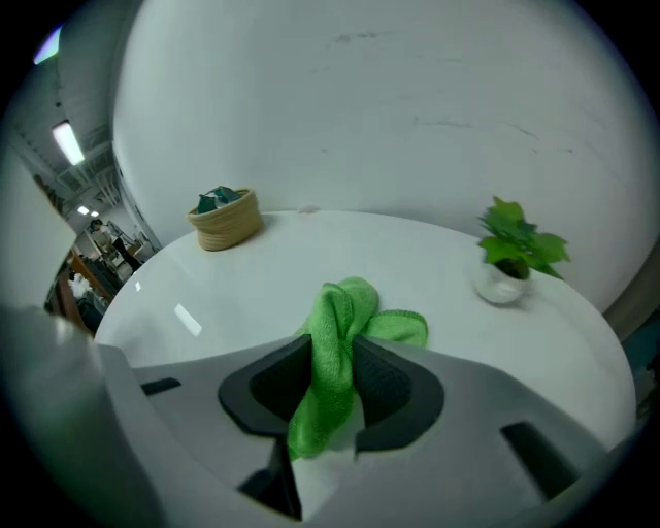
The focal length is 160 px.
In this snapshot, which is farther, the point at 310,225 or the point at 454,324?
the point at 310,225

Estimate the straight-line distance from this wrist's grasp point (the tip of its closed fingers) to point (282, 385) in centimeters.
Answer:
4.6

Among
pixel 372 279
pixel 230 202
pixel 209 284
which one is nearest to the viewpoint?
pixel 372 279

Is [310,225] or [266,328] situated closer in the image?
[266,328]

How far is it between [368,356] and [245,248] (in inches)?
11.30

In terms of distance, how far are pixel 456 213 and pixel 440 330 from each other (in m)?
0.224

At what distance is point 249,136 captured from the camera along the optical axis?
27.8 cm

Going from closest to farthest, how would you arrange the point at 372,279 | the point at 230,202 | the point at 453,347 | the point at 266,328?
the point at 453,347
the point at 266,328
the point at 372,279
the point at 230,202

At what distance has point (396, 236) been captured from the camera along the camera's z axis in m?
0.235

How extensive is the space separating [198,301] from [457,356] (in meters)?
0.331

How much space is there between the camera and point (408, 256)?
7.83 inches

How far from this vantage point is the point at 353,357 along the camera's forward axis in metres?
0.097

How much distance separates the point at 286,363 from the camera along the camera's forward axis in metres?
0.072

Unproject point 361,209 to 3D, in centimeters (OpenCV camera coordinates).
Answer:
(6.1, -10.1, 31.0)

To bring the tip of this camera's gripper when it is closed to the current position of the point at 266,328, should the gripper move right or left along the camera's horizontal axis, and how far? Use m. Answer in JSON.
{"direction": "left", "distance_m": 0.063}

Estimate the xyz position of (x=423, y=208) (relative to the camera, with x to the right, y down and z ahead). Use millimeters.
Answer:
(170, -93, 257)

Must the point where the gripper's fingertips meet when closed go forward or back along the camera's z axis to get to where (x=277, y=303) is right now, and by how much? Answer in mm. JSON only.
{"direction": "forward", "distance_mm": 69}

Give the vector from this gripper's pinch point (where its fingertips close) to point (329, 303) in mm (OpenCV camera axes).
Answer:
(5, -20, 6)

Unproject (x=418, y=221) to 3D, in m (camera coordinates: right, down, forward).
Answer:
(0.158, -0.069, 0.259)

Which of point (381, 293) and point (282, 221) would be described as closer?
point (381, 293)

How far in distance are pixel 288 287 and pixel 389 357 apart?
150 mm

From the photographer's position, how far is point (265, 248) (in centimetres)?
26.8

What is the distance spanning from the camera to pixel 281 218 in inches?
13.96

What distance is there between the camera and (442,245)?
202 millimetres

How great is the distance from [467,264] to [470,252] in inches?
1.24

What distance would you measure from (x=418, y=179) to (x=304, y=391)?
314 millimetres

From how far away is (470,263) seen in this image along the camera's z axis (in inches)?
6.67
